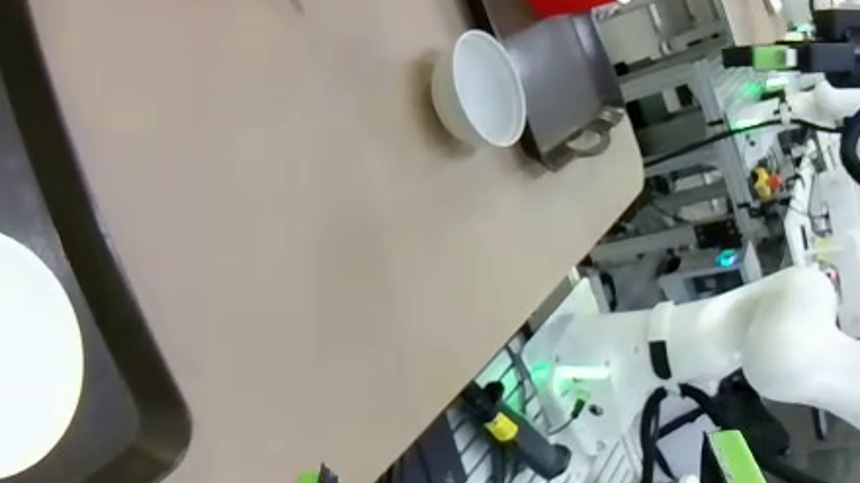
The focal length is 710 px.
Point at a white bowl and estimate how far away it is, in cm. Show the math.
Pixel: (475, 87)
Edges: (478, 32), (478, 145)
Size in pixels = 145 - 32 = 113 px
Physical size ≈ 11.5 cm
Distance from the camera = focal length * physical size / size in pixels = 710 * 11.5 / 113 = 72.3 cm
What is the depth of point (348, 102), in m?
0.639
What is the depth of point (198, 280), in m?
0.461
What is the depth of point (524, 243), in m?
0.844
